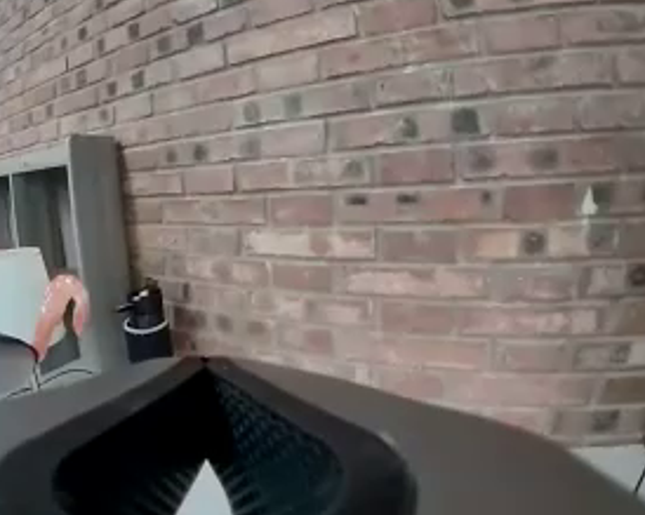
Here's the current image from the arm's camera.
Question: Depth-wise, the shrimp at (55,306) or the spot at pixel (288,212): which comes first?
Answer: the shrimp at (55,306)

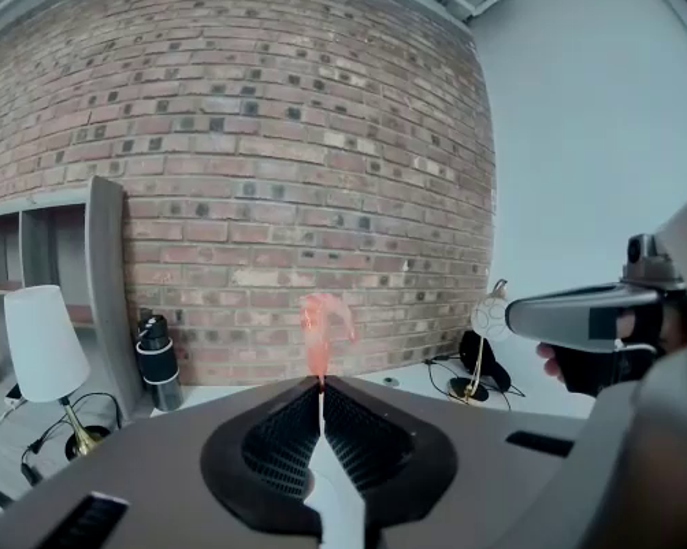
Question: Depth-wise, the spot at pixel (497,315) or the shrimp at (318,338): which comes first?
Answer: the shrimp at (318,338)

